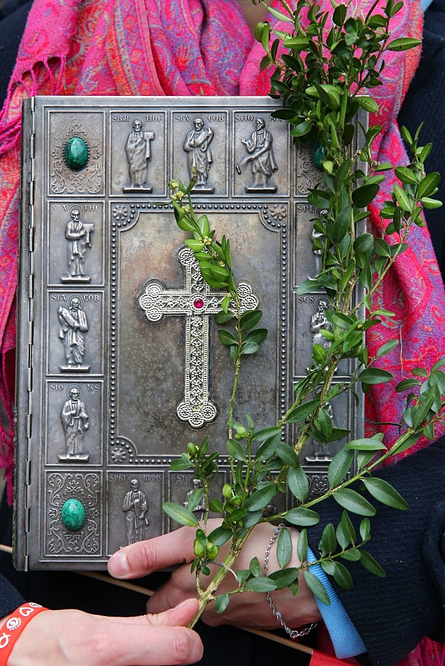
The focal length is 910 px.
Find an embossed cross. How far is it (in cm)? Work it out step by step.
Location: (195, 330)
Endpoints: (187, 248), (199, 426)
Apparent size = √((199 − 187)² + (426 − 248)²) = 178 px
Physical size ≈ 11.8 cm
Depth = focal length × physical size ÷ apparent size = 910 × 11.8 ÷ 178 = 60.3 cm
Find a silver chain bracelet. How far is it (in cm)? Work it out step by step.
Location: (272, 607)
Endpoints: (275, 529), (294, 637)
Apparent size = √((294 − 275)² + (637 − 529)²) = 110 px
Physical size ≈ 6.9 cm
Depth = focal length × physical size ÷ apparent size = 910 × 6.9 ÷ 110 = 57.1 cm
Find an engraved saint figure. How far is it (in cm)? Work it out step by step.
Location: (73, 335)
Endpoints: (71, 299), (74, 371)
Apparent size = √((74 − 71)² + (371 − 299)²) = 72 px
Physical size ≈ 4.7 cm
Depth = focal length × physical size ÷ apparent size = 910 × 4.7 ÷ 72 = 59.4 cm
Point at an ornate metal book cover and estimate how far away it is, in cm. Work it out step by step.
Location: (150, 310)
Endpoints: (90, 566), (197, 100)
Apparent size = √((197 − 90)² + (566 − 100)²) = 478 px
Physical size ≈ 31.6 cm
Depth = focal length × physical size ÷ apparent size = 910 × 31.6 ÷ 478 = 60.2 cm
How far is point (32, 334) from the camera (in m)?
0.602
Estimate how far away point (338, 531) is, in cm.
53.0
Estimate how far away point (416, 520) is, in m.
0.569
